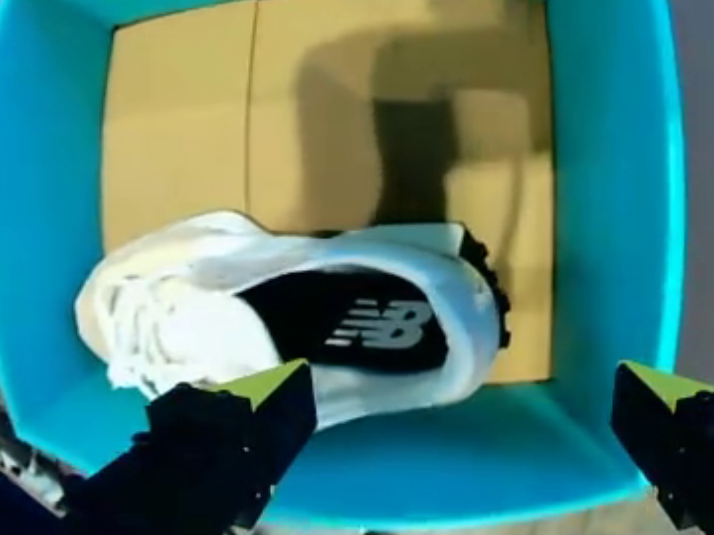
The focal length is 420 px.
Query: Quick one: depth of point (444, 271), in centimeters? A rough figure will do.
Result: Approx. 19 cm.
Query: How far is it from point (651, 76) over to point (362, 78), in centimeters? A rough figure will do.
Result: Approx. 19 cm.
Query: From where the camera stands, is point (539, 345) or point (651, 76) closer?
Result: Point (651, 76).
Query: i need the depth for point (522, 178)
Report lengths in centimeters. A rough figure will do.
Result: Approx. 26 cm.
